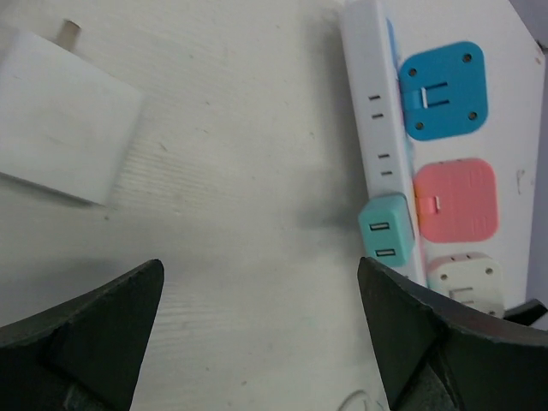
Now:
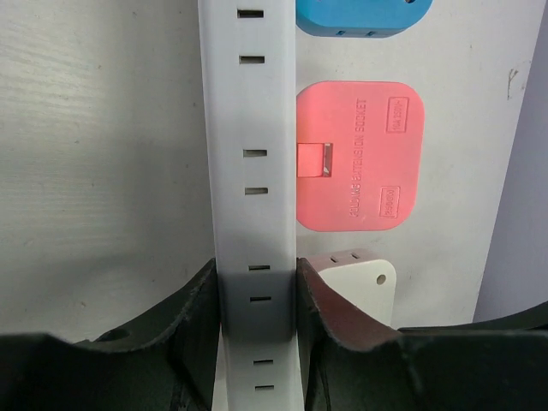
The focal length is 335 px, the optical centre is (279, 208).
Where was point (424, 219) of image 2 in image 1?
hidden
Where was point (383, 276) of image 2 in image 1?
moved
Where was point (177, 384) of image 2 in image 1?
on the gripper
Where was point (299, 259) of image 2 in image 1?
on the gripper
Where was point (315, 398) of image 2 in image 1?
on the gripper
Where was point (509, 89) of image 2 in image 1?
[519, 186]
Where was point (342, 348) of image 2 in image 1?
on the gripper
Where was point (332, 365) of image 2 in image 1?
on the gripper
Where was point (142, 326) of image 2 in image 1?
on the gripper
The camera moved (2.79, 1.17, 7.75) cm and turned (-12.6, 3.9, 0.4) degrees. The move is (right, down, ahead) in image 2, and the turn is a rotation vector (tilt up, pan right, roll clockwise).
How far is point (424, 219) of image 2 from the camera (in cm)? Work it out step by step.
In image 1: hidden, so can't triangulate
Depth by eye ≈ 37.6 cm
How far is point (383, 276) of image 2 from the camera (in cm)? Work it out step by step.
In image 1: it moved, so can't triangulate
Depth by eye ≈ 17.6 cm
